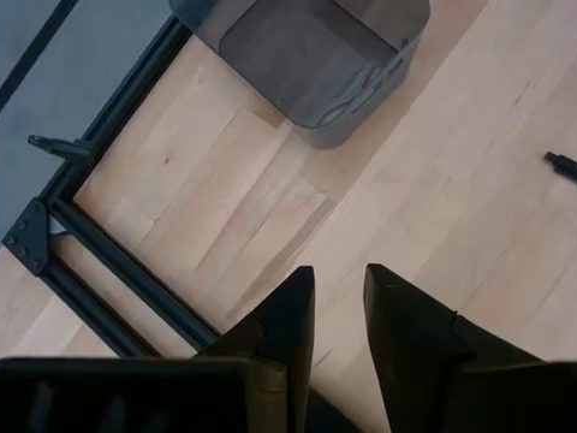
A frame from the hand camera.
**Question:** In the camera's view, which way would the black frame rail at 52,217 need to slide to line up with the black pen at 571,168: right or left?
A) left
B) right
**Answer:** B

**Question:** If a robot mixed up left and right and fetched what it thought was the left one of the black frame rail at 52,217 and the black pen at 571,168 in this image, which would it bring, the black frame rail at 52,217 or the black pen at 571,168?
A) the black frame rail
B) the black pen
**Answer:** B

